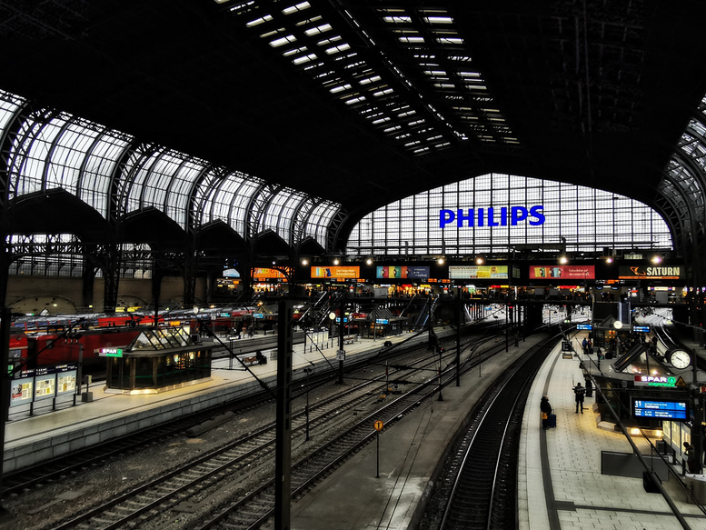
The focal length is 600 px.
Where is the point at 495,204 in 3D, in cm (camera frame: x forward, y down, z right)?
(7710, -803, 1882)

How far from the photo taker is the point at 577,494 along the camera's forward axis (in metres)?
16.0

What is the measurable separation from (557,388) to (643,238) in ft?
154

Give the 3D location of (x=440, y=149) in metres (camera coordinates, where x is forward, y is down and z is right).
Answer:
(68.66, -13.47, 10.30)

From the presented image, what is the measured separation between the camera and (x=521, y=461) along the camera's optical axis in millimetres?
19475

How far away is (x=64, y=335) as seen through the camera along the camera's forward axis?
21.1 meters

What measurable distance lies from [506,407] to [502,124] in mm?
33955

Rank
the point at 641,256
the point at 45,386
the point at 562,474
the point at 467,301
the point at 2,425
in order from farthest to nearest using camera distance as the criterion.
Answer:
the point at 641,256 > the point at 467,301 > the point at 45,386 > the point at 562,474 > the point at 2,425

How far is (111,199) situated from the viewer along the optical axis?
53639 mm

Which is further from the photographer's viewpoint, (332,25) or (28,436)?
(332,25)

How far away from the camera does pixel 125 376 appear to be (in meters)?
27.3

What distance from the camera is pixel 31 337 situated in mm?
27173

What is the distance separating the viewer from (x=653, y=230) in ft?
239

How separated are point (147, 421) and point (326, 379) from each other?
1540cm

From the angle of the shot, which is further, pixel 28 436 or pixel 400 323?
pixel 400 323

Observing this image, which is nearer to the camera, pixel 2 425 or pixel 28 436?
pixel 2 425

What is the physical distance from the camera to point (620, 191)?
72.3m

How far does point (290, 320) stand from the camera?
1292 cm

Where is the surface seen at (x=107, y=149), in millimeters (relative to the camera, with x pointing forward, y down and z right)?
(53429, -10293, -21620)

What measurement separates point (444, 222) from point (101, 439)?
61694mm

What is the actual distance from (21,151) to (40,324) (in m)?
20.8

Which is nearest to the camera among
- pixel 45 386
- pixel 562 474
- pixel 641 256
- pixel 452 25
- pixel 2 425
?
pixel 2 425

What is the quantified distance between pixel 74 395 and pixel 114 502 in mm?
10256
